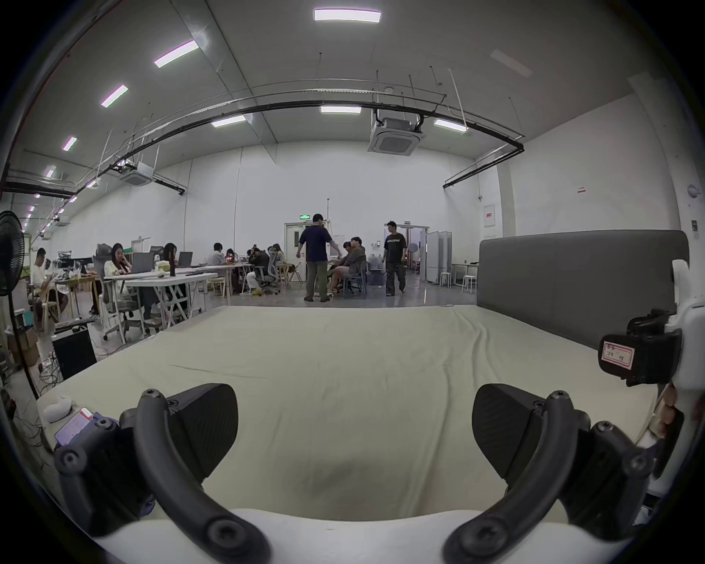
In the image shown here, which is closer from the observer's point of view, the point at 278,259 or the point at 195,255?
the point at 278,259

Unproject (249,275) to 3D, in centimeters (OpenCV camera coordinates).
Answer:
(-238.1, -15.9, 443.0)

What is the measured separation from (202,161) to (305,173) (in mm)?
4707

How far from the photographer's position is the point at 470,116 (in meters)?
4.030

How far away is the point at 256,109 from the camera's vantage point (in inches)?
110.08

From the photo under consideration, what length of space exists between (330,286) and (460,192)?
22.050 ft

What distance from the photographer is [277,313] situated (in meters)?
1.256

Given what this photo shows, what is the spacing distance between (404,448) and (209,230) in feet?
28.695

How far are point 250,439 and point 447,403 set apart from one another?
0.445 meters

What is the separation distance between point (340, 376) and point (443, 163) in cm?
908.9

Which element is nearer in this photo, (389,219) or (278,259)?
(278,259)

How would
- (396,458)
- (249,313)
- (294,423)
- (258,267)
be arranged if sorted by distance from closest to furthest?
(396,458) < (294,423) < (249,313) < (258,267)

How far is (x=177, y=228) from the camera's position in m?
6.454

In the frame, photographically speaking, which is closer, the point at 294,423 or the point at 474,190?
the point at 294,423

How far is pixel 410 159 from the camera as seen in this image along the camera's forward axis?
22.988 ft

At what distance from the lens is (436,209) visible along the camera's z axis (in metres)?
7.310

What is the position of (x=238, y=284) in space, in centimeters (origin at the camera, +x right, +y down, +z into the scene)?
(-297.8, 4.9, 491.6)

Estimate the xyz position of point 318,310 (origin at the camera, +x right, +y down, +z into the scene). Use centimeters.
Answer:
(-22.8, 18.1, 137.1)

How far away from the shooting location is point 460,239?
7498mm

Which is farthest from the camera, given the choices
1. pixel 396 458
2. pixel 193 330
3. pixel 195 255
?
pixel 195 255

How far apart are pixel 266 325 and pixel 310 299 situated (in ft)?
10.318

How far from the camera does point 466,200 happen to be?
7.345 metres

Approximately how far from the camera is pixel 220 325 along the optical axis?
958 mm
